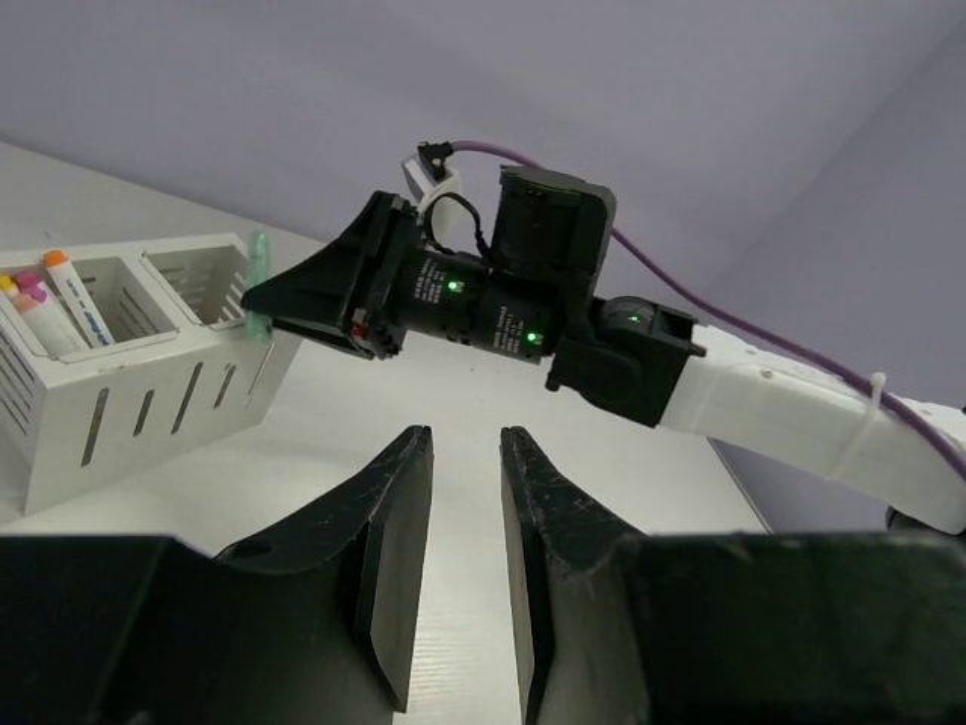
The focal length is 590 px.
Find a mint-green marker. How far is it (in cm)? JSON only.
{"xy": [260, 260], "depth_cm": 43.2}
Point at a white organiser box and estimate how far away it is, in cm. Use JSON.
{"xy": [92, 416], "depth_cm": 34.9}
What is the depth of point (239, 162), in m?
0.697
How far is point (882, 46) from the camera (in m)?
0.820
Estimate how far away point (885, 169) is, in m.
0.868
